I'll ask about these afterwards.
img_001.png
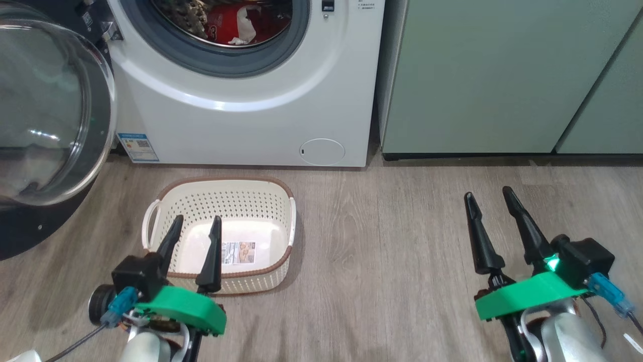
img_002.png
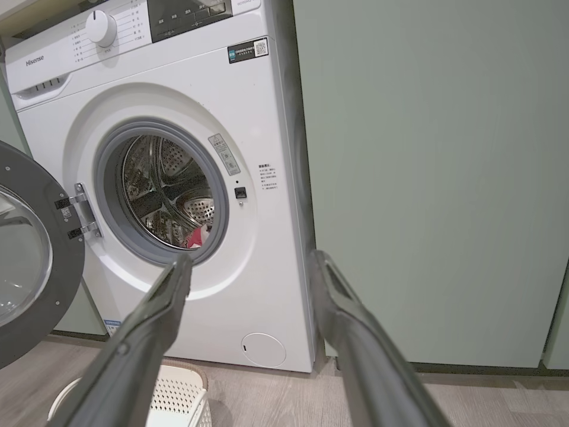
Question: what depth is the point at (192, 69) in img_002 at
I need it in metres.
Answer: ~0.486 metres

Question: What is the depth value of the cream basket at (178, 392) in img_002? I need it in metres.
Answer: ~0.626 metres

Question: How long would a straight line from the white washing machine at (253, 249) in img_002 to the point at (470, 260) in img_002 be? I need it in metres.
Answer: ~0.395 metres

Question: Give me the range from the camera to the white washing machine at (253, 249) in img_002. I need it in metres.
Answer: ~0.604 metres

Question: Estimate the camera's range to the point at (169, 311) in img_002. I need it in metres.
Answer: ~0.076 metres

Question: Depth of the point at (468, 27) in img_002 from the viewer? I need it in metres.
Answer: ~0.423 metres

